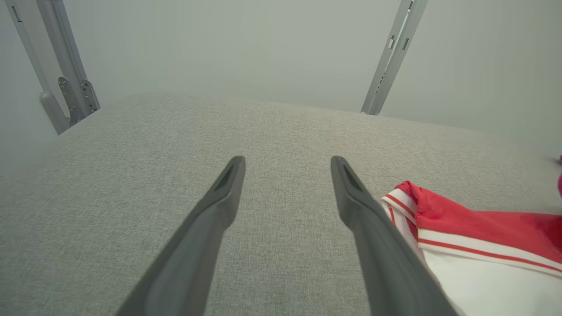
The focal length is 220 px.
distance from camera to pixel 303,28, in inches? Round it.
about 25 in
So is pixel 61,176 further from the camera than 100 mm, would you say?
yes
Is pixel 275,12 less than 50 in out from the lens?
yes
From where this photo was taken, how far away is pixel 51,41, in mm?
about 629 mm
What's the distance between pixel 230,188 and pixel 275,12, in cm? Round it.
about 68 cm
